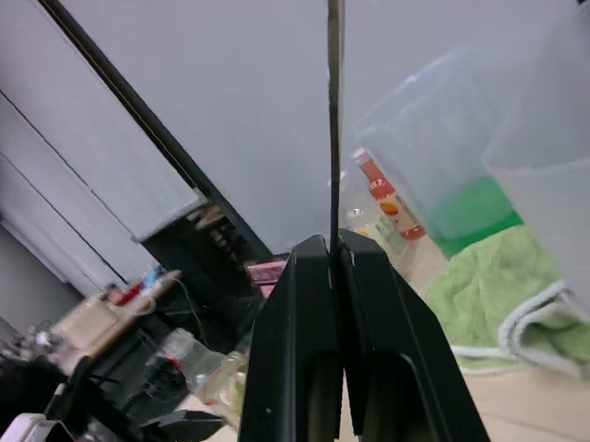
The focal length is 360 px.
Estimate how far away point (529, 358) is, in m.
0.318
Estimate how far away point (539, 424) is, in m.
0.313
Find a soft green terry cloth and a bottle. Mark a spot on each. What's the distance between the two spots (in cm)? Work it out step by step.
Soft green terry cloth: pixel (490, 285), depth ≈ 39.7 cm
Bottle: pixel (396, 209), depth ≈ 66.8 cm
Gap across the image ≈ 9.6 cm
Depth gap = 66.8 - 39.7 = 27.1 cm
Straight-line distance = √(gap across the image² + depth gap²) = √(9.6² + 27.1²) = 28.8 cm
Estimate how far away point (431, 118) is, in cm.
45.2
